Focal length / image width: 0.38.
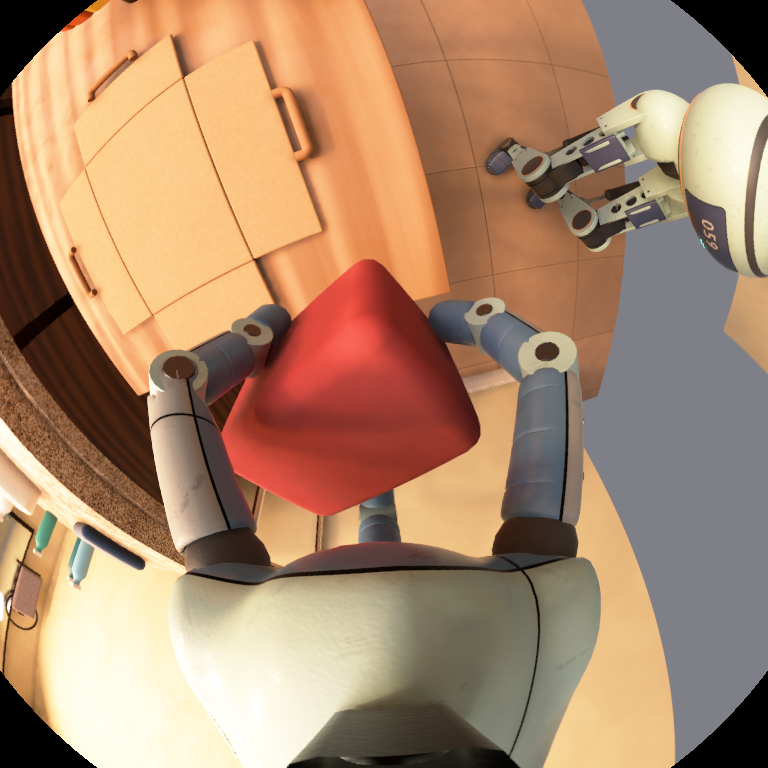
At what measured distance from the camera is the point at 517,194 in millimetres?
804

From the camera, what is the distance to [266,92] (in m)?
0.115

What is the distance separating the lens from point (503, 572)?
33 mm

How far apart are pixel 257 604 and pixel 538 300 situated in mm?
1314

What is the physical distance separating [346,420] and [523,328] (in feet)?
0.197

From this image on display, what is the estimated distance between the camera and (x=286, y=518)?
1029 mm

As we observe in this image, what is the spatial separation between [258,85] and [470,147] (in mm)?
909

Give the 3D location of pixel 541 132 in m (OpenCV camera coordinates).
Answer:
(0.558, -0.890, 0.635)

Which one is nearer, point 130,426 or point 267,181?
point 267,181

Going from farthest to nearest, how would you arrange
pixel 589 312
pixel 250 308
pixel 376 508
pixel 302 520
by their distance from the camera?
1. pixel 589 312
2. pixel 302 520
3. pixel 250 308
4. pixel 376 508

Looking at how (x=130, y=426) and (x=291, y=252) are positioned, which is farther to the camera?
(x=130, y=426)

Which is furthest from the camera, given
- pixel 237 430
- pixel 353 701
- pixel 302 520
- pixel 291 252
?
pixel 302 520

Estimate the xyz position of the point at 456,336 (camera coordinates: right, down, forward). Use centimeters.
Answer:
(2.8, -1.9, 10.9)

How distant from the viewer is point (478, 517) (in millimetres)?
847

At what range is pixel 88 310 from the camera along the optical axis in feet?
0.660

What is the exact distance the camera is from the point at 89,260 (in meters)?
0.162

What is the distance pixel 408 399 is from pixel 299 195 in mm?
185

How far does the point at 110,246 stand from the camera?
0.530ft

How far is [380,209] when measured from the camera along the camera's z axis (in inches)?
7.39

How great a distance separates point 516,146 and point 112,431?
1.366m

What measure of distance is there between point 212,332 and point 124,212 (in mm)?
150

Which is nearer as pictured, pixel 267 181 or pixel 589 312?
pixel 267 181

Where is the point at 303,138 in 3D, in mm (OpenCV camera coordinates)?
(-54, -165, 140)
